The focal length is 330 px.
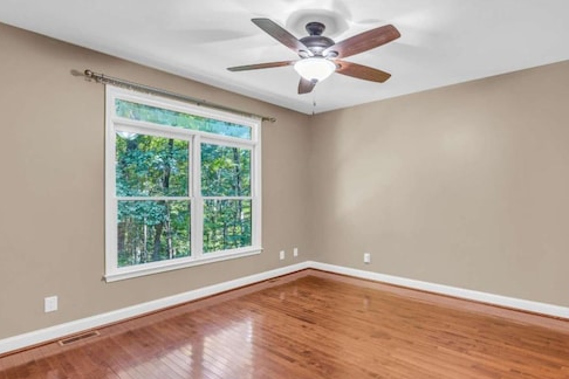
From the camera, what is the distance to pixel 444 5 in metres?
2.24

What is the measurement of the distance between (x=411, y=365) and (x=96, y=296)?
292 cm

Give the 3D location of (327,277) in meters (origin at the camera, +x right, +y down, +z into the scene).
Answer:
(0.67, 1.35, 4.95)

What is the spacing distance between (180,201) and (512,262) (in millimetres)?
3823

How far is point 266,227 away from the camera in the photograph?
4913mm

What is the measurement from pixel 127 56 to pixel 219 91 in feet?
3.71

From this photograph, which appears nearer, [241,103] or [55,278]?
[55,278]

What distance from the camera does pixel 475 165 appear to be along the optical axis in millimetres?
3679

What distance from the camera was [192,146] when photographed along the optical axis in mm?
4112

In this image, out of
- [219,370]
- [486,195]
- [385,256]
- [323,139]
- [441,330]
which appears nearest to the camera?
[219,370]

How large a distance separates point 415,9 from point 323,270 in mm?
3986

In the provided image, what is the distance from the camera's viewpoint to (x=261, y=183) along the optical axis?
484cm

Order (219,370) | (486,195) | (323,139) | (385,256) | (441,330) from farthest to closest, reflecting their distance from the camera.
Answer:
(323,139) > (385,256) > (486,195) > (441,330) > (219,370)

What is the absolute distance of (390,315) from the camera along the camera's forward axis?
11.1ft

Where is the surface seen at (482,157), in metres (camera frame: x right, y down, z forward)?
(2.32, -0.37, 3.62)

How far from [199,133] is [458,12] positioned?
9.79ft

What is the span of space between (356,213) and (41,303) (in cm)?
373

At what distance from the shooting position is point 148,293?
3.69m

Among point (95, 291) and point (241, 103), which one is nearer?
point (95, 291)

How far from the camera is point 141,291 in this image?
364cm

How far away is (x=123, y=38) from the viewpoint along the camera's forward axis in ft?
9.96

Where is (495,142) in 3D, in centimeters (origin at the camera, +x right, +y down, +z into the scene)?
(241, -54, 352)

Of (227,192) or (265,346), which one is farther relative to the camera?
(227,192)
